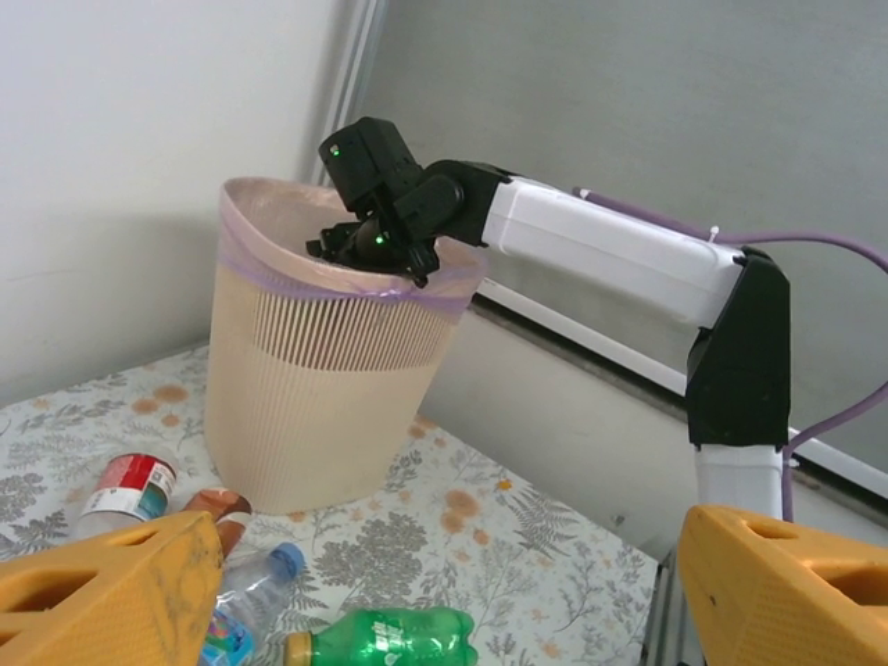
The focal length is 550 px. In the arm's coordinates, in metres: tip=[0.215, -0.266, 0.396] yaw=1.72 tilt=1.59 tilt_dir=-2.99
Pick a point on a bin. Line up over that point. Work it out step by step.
Bin: at (312, 390)
Where the gripper would land: below the picture
Gap right in the picture ≈ -0.062 m
Gap up in the picture ≈ 0.368 m
Picture right, in the arm's axes = (cos(yaw), sin(yaw)) = (cos(1.72), sin(1.72)) = (-0.149, 0.989)
Picture up, in the arm's axes = (-sin(yaw), cos(yaw)) = (-0.989, -0.149)
Move = gap right * picture right + gap up * picture up = -0.062 * (-0.149, 0.989) + 0.368 * (-0.989, -0.149) = (-0.355, -0.116) m
Target = tip + move = (0.215, -0.266) + (-0.355, -0.116) = (-0.140, -0.382) m
Length of the move = sqrt((-0.355)^2 + (-0.116)^2) = 0.373 m
Already lined up (within 0.02 m)? 0.373 >= 0.02, so no
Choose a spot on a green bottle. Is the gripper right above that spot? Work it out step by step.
Green bottle: at (386, 640)
Where the gripper would land: below the picture
Gap right in the picture ≈ 0.055 m
Gap up in the picture ≈ 0.223 m
Picture right, in the arm's axes = (cos(yaw), sin(yaw)) = (cos(1.72), sin(1.72)) = (-0.149, 0.989)
Picture up, in the arm's axes = (-sin(yaw), cos(yaw)) = (-0.989, -0.149)
Move = gap right * picture right + gap up * picture up = 0.055 * (-0.149, 0.989) + 0.223 * (-0.989, -0.149) = (-0.229, 0.021) m
Target = tip + move = (0.215, -0.266) + (-0.229, 0.021) = (-0.014, -0.245) m
Length of the move = sqrt((-0.229)^2 + 0.021^2) = 0.230 m
Lined up (within 0.02 m)? 0.230 >= 0.02, so no
